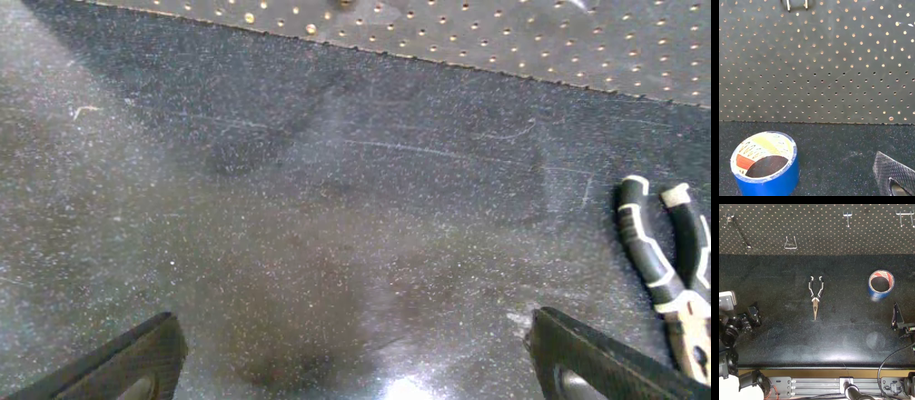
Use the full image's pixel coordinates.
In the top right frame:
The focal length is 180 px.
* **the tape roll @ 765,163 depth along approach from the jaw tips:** 13cm.
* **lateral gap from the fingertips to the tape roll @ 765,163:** Left: 4cm.
